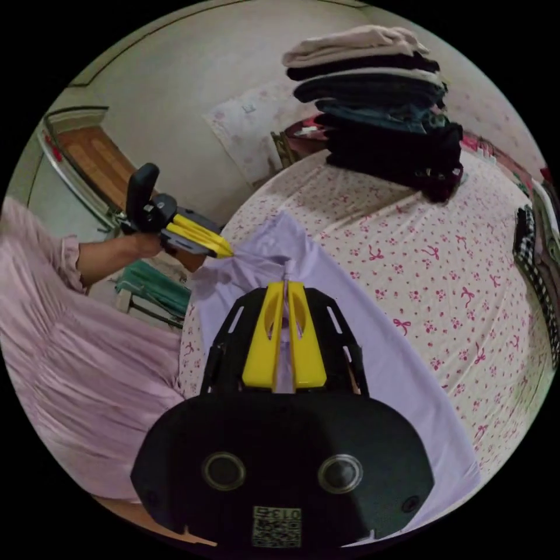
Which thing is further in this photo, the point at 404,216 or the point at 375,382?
the point at 404,216

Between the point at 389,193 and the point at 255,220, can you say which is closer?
the point at 389,193

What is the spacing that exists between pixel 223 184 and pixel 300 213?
1.968 m

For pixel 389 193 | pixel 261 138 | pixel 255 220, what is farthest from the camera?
pixel 261 138

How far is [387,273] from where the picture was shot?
0.273 metres

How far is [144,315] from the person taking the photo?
0.673m

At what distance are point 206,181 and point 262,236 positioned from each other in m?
1.981

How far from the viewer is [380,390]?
0.190m

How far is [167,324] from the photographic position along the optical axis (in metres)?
0.788

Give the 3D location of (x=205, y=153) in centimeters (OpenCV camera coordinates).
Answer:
(-89.7, -155.7, 145.1)

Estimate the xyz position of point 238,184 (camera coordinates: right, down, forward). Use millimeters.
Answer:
(-555, -1342, 1903)

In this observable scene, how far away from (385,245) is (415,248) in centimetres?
6.9

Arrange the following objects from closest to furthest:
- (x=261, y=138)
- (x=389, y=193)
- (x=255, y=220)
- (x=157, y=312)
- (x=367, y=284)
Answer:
(x=367, y=284)
(x=389, y=193)
(x=255, y=220)
(x=157, y=312)
(x=261, y=138)

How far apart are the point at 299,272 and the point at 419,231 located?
0.983ft

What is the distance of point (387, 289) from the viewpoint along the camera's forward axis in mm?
260

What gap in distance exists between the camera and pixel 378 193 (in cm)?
37.8

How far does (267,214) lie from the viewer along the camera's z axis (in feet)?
1.676

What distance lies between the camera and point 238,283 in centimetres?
40.5

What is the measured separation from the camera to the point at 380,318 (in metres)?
0.243

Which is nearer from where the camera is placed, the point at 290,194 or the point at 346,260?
the point at 346,260

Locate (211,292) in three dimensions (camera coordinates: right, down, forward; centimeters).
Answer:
(-19.1, 2.2, 42.9)

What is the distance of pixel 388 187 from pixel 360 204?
129mm

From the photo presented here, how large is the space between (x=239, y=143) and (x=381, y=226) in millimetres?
2024
